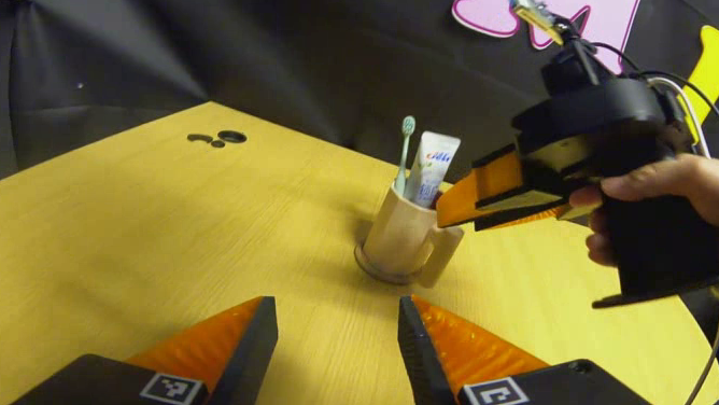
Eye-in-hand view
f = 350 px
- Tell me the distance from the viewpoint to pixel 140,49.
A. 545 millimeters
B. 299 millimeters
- A
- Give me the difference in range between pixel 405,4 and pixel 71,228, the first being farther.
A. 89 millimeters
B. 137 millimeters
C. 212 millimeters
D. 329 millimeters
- C
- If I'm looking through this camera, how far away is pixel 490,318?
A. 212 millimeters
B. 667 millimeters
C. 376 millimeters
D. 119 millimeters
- C
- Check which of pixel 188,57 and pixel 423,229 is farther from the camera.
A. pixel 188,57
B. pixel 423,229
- A
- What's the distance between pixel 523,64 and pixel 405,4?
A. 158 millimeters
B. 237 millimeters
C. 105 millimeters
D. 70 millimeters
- B
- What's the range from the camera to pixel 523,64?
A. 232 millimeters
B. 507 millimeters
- B
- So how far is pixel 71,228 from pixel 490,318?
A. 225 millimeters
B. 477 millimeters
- B
